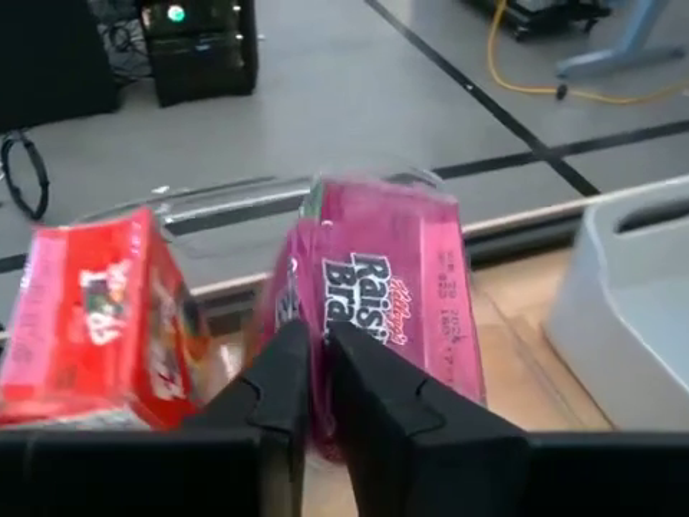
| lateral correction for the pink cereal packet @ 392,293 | Right |
